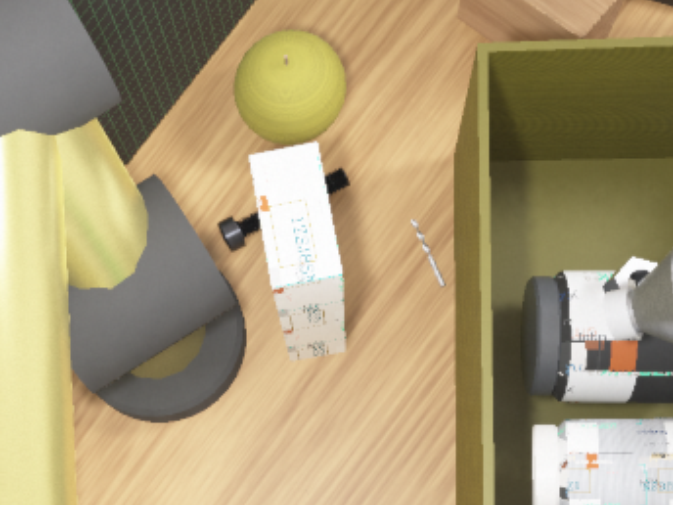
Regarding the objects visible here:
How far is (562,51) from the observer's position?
0.708 meters

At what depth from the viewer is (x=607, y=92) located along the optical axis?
0.760 meters

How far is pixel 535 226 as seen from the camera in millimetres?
847

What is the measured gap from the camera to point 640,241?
842 mm

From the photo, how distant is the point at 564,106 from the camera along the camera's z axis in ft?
2.553
